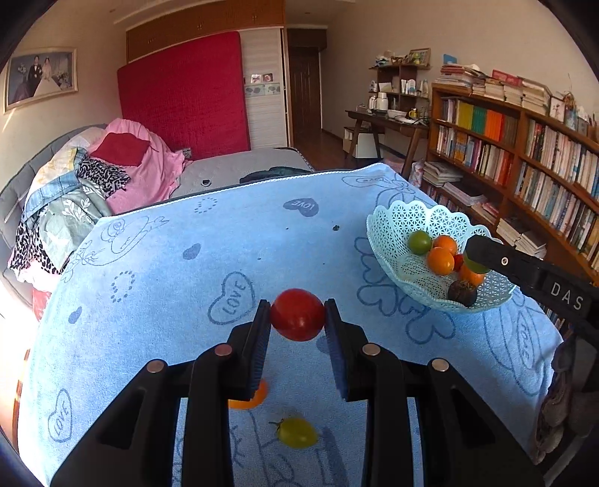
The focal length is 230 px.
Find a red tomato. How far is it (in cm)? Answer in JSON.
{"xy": [296, 311], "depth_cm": 10.6}
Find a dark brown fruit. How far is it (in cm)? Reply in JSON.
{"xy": [460, 291], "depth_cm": 21.0}
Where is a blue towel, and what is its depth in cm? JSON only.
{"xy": [161, 281], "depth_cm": 28.6}
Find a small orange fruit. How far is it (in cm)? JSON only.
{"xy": [440, 259], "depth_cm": 25.3}
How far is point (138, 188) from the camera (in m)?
1.076
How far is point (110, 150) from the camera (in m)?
1.154
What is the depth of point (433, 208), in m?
0.319
